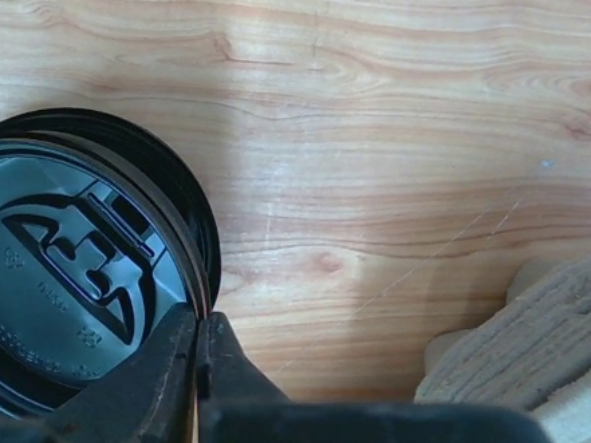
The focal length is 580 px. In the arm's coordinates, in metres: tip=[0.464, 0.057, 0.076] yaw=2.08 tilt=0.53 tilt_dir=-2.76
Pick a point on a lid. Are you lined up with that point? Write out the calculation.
Lid: at (54, 234)
Where the gripper would land: (196, 291)
Gap right in the picture ≈ -0.040 m
Gap up in the picture ≈ 0.016 m
Picture right, in the arm's axes = (cos(yaw), sin(yaw)) = (cos(2.08), sin(2.08)) = (-0.487, 0.873)
Picture up, in the arm's axes = (-sin(yaw), cos(yaw)) = (-0.873, -0.487)
Move = gap right * picture right + gap up * picture up = -0.040 * (-0.487, 0.873) + 0.016 * (-0.873, -0.487) = (0.006, -0.043) m
New position = tip + move = (0.464, 0.057) + (0.006, -0.043) = (0.470, 0.014) m
Length of the move = sqrt(0.006^2 + (-0.043)^2) = 0.043 m
Lined up (within 0.02 m)? 0.043 >= 0.02, so no
